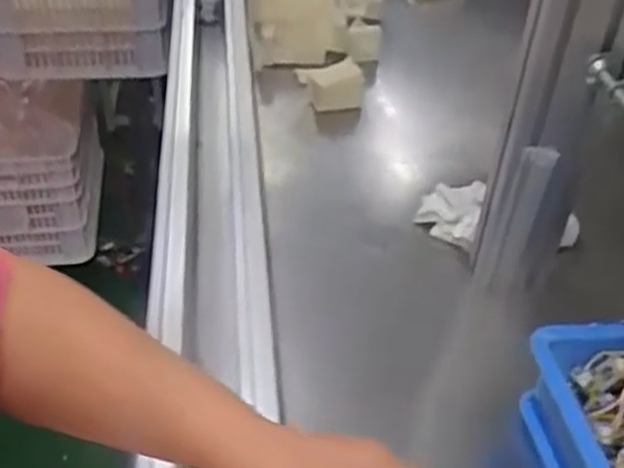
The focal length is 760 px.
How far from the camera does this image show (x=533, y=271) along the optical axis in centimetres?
87.9

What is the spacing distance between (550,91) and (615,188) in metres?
0.619

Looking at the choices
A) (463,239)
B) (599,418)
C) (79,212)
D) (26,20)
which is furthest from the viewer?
(79,212)

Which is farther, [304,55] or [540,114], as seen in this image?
[304,55]

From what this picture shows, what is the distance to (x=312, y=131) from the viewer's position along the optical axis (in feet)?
3.908

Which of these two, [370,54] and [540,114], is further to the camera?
[370,54]

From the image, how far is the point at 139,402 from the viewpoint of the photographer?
402 millimetres

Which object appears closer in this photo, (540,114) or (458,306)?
(540,114)

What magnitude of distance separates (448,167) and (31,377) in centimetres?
89.2

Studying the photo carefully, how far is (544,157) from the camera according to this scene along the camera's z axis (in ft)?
2.509

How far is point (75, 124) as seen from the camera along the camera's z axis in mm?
1842

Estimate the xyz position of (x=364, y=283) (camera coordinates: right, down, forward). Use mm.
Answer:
(68, 64, 988)

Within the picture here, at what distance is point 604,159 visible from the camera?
3.735ft

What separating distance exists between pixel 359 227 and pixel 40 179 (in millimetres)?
1004

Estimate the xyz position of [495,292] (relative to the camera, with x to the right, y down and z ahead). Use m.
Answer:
(0.213, 0.069, 0.905)

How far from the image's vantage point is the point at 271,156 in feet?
3.869

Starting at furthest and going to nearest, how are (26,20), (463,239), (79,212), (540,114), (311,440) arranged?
(79,212)
(26,20)
(463,239)
(540,114)
(311,440)

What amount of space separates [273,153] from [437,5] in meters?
0.528

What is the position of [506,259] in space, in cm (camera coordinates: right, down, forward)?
(21.9, 3.0, 88.2)

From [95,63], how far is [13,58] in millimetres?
165

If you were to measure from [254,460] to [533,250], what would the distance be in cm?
56.4

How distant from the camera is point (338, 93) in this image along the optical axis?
3.814 ft

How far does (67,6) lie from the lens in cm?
149.1
